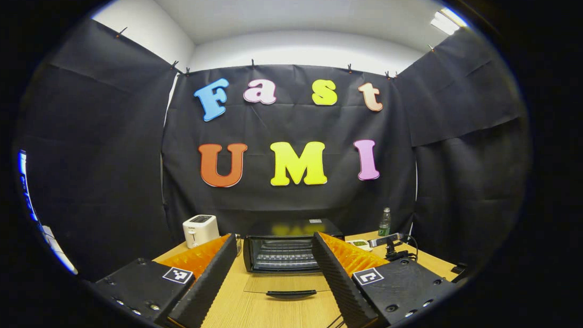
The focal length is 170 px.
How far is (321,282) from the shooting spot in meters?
0.409

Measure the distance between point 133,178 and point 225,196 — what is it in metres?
0.557

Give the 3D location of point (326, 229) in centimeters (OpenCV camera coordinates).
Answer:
(12.0, 24.9, 52.1)

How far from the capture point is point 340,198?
90.7cm

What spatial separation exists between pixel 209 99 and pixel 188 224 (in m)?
0.868

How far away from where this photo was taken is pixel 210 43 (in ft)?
4.320

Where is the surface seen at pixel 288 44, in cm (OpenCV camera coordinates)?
(0.2, -137.1, 132.3)

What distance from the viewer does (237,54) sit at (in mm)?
1292

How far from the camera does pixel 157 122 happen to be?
2.571 feet

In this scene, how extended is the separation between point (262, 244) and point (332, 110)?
3.079 feet

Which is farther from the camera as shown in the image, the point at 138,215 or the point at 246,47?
the point at 246,47

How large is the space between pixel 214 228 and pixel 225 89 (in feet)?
3.137

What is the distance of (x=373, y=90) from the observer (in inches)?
40.37

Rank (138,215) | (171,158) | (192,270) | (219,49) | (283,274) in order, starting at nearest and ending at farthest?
(192,270) < (283,274) < (138,215) < (171,158) < (219,49)

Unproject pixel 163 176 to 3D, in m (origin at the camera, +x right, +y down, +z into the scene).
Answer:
(-0.780, 0.089, 0.824)

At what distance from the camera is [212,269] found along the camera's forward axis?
7.9 centimetres

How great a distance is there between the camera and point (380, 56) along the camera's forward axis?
111.2 centimetres

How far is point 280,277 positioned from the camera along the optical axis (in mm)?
447

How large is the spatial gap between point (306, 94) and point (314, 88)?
0.084 metres

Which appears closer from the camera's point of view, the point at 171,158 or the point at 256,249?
the point at 256,249

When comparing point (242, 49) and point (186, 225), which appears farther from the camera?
point (242, 49)

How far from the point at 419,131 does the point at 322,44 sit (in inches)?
52.30

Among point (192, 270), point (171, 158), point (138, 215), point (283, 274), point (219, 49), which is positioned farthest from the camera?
point (219, 49)
